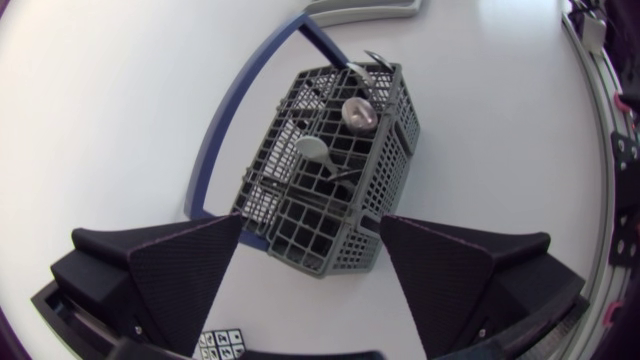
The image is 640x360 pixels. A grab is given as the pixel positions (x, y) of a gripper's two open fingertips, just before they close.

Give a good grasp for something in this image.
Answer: [[249, 106], [270, 105]]

